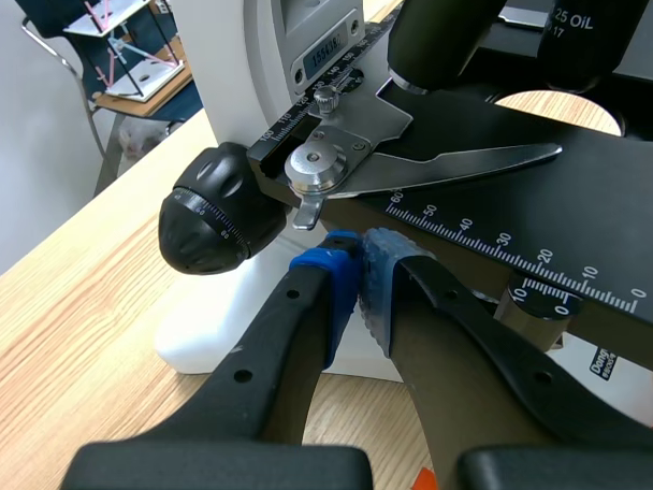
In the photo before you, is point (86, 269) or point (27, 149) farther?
point (27, 149)

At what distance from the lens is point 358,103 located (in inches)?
5.54

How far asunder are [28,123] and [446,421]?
1.413 meters

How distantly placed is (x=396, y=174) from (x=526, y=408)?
0.074m

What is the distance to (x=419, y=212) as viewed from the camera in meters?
0.113

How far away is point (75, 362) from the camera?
31.3 cm

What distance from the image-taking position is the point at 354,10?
18.0 cm

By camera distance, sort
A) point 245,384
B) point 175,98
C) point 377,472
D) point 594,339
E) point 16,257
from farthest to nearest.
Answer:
1. point 16,257
2. point 175,98
3. point 377,472
4. point 594,339
5. point 245,384

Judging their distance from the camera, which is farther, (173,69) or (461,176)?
(173,69)

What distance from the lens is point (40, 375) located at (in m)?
0.311

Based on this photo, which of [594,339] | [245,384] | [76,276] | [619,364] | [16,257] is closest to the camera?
[245,384]

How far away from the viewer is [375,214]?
4.57 inches

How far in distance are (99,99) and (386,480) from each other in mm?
1164

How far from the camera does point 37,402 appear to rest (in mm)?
298

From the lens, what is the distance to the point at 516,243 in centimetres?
10.3

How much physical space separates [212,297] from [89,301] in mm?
148

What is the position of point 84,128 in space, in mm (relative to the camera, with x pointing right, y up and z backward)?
(-734, 353, -1271)

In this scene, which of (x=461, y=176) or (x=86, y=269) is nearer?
(x=461, y=176)

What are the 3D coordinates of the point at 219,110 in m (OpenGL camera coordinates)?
(-0.047, 0.060, -0.187)

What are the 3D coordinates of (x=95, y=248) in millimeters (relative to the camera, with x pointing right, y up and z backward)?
(-210, -3, -379)

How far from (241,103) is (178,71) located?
105.1 centimetres

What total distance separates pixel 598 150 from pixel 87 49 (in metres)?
1.259

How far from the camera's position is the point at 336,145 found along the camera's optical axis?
0.419ft
